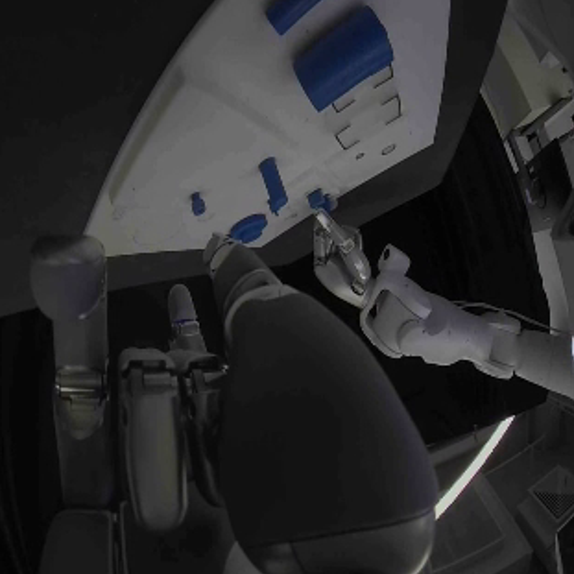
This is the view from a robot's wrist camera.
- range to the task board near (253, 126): 18.3cm.
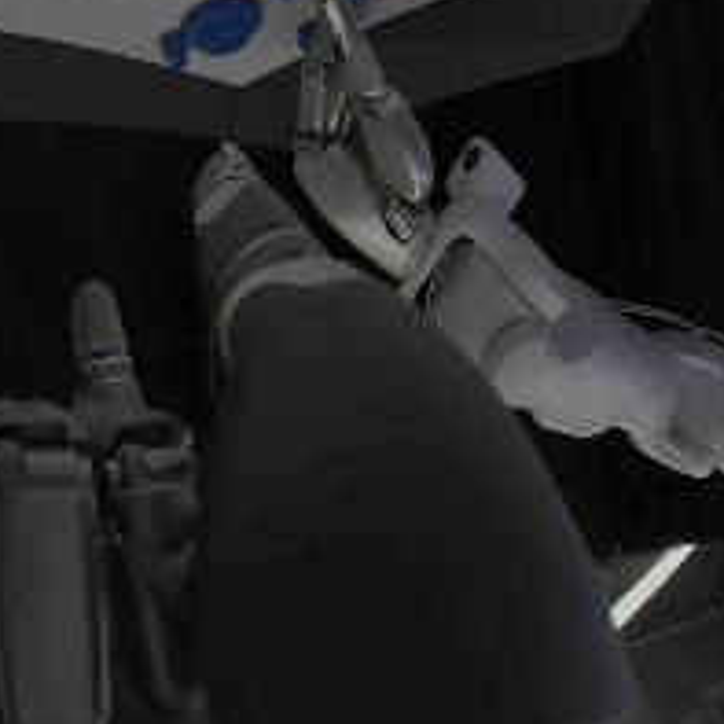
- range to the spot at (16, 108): 32.9cm.
